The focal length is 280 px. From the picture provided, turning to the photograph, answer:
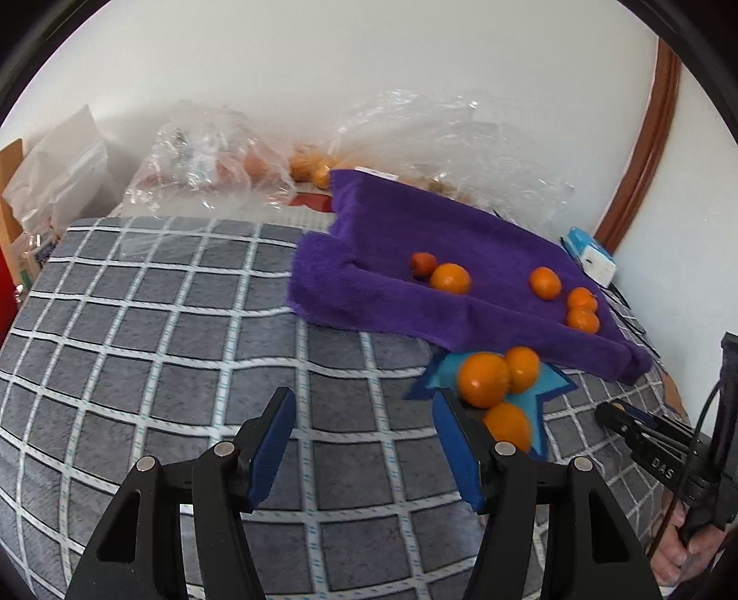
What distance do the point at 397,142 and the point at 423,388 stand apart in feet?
1.162

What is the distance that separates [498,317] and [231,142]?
1.019 feet

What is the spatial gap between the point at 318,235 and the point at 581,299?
302 mm

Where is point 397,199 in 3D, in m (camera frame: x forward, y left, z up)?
(0.311, -0.039, 0.141)

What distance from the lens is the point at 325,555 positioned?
8.7 centimetres

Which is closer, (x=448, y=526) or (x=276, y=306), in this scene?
(x=448, y=526)

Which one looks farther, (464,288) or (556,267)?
(556,267)

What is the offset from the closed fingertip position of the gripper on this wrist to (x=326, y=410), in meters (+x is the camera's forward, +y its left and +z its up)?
(0.007, 0.019, -0.012)

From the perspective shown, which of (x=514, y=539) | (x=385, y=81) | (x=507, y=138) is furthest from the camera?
(x=507, y=138)

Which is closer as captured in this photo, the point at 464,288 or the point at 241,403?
the point at 241,403

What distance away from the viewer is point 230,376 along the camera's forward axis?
0.450ft

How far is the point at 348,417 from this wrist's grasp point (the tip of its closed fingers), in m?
0.020

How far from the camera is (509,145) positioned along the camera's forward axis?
1.265 feet

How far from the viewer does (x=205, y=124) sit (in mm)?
229

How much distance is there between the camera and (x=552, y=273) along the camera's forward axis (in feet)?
0.889

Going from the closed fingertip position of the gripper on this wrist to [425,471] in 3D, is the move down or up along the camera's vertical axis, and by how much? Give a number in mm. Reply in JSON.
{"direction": "down", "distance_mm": 43}

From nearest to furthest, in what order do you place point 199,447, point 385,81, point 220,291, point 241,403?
point 199,447
point 241,403
point 220,291
point 385,81

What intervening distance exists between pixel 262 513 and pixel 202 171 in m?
0.288

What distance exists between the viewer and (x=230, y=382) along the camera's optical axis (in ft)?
0.441

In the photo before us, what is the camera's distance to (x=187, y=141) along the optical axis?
0.709 ft

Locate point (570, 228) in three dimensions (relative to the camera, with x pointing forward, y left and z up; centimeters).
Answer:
(52.5, -49.8, 21.7)

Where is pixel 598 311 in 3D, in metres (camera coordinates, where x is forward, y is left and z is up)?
(0.270, -0.297, 0.009)

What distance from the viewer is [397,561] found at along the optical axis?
0.090m

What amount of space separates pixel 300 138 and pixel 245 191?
0.208m

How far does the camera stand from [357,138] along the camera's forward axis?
0.338 meters

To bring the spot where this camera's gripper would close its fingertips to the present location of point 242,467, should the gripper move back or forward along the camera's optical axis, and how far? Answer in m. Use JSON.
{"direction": "back", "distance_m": 0.065}

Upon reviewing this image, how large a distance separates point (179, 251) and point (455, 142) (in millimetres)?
407
